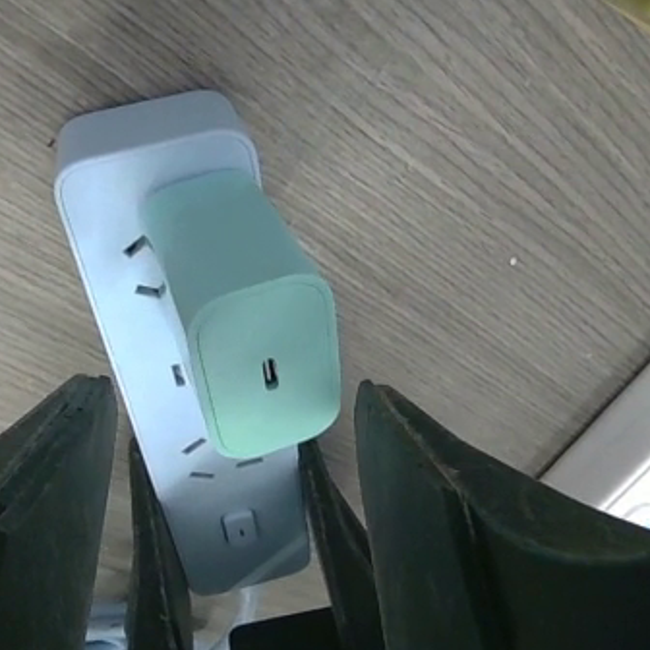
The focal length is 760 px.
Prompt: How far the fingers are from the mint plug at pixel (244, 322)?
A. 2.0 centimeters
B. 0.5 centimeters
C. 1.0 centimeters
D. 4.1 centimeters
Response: A

